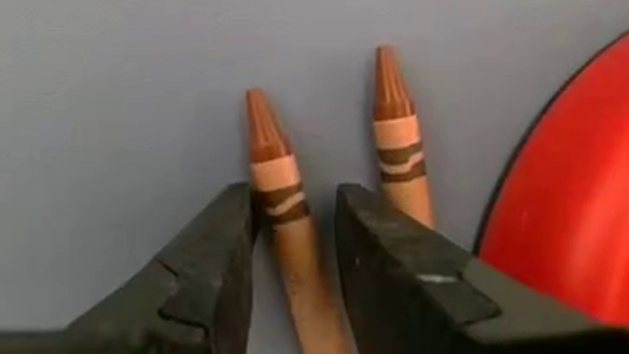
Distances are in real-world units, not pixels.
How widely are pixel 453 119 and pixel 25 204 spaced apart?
84mm

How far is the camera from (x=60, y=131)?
0.10m

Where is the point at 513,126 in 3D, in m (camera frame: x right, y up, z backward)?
(0.039, 0.010, -0.120)

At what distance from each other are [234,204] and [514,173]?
0.196ft

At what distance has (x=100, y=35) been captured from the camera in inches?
3.85

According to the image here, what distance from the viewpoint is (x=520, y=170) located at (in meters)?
0.12

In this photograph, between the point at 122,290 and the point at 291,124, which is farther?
the point at 291,124

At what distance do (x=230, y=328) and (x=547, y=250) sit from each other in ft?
0.21

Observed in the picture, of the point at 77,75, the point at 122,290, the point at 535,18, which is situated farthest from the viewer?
the point at 535,18

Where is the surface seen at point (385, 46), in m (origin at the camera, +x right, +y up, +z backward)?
(0.013, 0.025, -0.111)

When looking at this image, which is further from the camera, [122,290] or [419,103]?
[419,103]

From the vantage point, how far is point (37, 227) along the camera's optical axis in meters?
0.10

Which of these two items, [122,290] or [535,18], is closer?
[122,290]

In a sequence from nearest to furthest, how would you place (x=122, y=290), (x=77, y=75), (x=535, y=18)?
(x=122, y=290), (x=77, y=75), (x=535, y=18)

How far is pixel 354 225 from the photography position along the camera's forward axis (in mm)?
95

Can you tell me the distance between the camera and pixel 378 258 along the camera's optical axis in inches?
3.34

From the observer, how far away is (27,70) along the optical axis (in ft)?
0.31

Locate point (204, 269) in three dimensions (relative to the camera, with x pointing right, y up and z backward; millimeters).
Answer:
(-14, -12, -71)

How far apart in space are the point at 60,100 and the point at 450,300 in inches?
2.88

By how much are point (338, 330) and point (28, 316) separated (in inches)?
2.30

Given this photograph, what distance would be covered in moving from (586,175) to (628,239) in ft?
0.04

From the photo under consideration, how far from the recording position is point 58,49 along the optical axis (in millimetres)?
96

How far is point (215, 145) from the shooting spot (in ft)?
0.35
